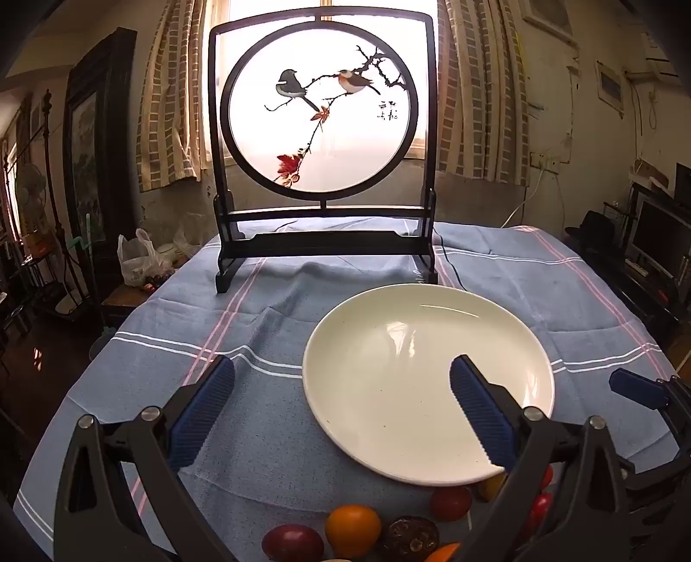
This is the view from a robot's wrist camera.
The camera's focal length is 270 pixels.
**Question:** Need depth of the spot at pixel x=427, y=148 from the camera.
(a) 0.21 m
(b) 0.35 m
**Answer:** (b)

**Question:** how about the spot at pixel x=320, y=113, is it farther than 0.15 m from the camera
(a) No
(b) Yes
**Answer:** (b)

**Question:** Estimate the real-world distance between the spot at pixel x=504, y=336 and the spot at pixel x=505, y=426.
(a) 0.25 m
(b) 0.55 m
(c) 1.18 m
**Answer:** (a)

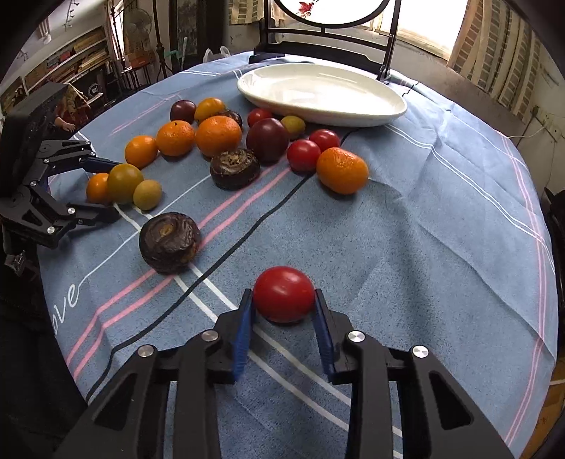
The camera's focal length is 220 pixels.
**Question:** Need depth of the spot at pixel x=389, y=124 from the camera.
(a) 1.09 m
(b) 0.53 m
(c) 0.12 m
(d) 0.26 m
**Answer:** (d)

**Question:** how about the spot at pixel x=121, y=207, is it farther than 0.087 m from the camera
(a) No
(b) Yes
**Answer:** (b)

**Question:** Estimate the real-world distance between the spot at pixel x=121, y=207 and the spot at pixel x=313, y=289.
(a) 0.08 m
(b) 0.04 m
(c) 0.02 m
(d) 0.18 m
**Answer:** (d)

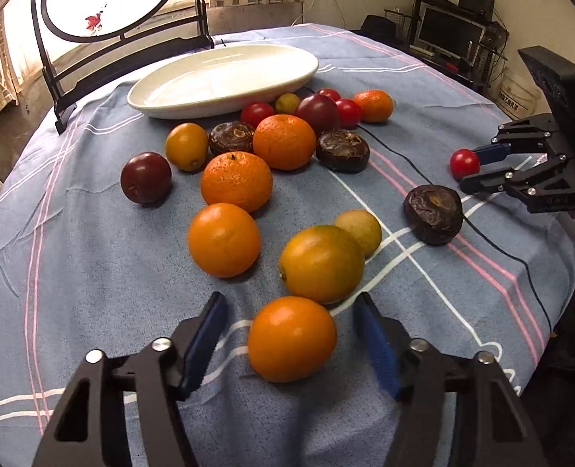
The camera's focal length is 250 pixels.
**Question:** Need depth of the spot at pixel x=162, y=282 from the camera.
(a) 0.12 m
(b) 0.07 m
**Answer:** (a)

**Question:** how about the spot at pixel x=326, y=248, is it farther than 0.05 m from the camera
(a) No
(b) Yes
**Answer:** (b)

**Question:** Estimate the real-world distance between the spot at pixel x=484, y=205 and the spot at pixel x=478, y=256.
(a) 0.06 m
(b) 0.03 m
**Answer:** (a)

